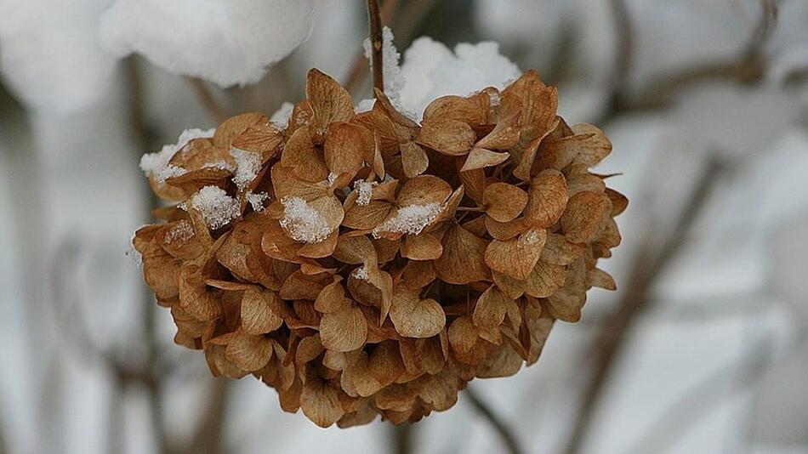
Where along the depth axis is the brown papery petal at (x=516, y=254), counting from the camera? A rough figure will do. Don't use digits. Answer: Thirty-six centimetres
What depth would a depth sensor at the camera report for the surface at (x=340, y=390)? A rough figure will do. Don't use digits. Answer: Forty centimetres
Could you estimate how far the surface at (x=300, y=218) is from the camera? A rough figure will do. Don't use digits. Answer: Thirty-six centimetres
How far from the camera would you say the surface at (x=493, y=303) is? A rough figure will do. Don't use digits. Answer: Thirty-seven centimetres
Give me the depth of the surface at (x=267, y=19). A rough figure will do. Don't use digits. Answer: Forty-two centimetres
